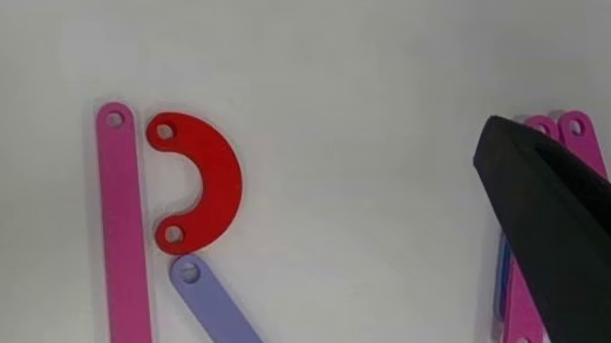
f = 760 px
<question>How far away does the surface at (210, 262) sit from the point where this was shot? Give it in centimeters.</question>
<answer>36.2</answer>
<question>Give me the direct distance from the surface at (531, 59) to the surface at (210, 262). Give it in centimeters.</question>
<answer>21.9</answer>
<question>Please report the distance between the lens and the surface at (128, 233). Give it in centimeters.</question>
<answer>34.5</answer>
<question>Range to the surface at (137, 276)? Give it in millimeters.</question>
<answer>342</answer>
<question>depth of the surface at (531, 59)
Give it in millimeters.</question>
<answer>457</answer>
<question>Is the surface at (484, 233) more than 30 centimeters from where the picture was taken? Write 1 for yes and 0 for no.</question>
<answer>1</answer>
